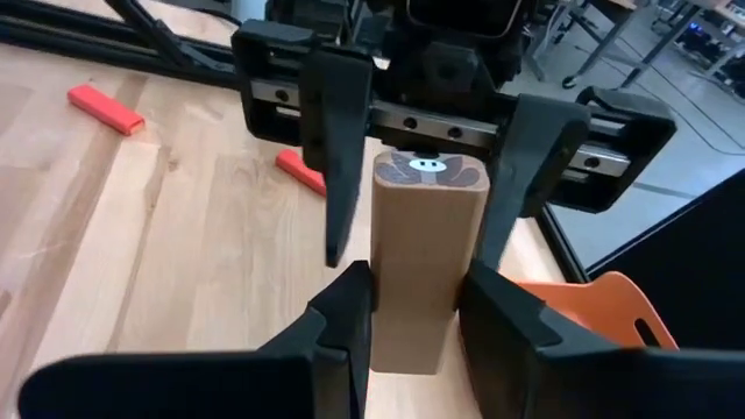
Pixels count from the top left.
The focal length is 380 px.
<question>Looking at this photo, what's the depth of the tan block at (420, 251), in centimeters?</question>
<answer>Approx. 9.2cm</answer>
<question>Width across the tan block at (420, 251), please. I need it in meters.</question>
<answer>Approx. 0.025m</answer>
